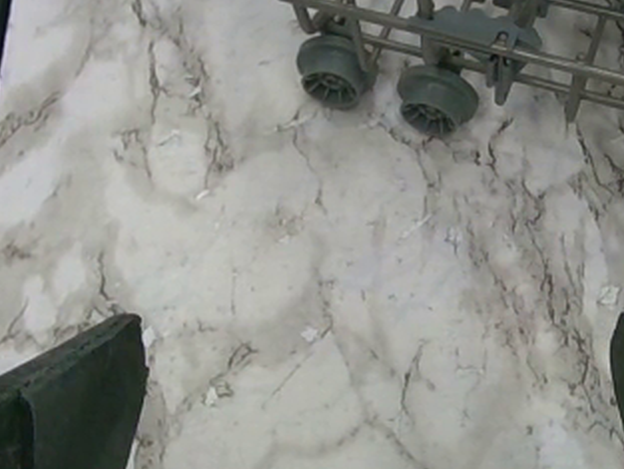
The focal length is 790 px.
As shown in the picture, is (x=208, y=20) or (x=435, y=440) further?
(x=208, y=20)

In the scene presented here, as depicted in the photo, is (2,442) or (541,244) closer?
(2,442)

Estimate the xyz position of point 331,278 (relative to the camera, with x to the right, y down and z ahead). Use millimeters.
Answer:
(9, 18, 332)

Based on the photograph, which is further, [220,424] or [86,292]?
[86,292]

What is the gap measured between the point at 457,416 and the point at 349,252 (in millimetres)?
82

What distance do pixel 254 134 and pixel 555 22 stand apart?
0.499 ft

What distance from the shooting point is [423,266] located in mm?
327

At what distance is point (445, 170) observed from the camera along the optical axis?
1.125ft

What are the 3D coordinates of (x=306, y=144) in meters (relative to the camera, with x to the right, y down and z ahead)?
(-0.002, -0.041, 0.360)

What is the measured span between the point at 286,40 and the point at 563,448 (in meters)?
0.226

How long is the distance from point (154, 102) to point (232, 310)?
4.45 inches

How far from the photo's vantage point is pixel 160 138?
374 mm

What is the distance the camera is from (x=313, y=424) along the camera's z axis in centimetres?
31.0

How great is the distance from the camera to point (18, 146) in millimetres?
385

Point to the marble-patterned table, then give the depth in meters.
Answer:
(371,410), 0.308 meters

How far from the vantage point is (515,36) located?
0.288m

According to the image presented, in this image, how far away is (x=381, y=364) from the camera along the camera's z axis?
12.37 inches

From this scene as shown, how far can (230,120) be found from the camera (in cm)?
37.1
